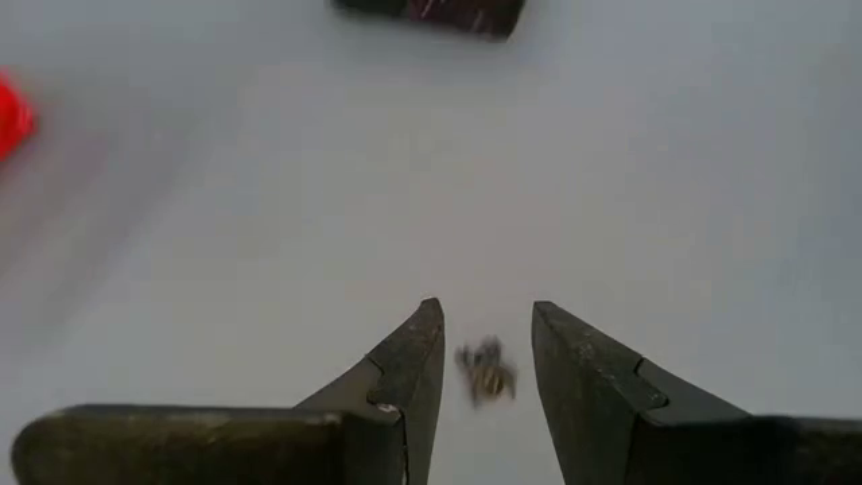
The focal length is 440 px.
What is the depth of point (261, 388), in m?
0.208
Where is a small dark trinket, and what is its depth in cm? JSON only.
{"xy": [489, 375], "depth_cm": 20.7}
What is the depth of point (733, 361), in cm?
21.0
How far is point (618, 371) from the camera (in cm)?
6.9
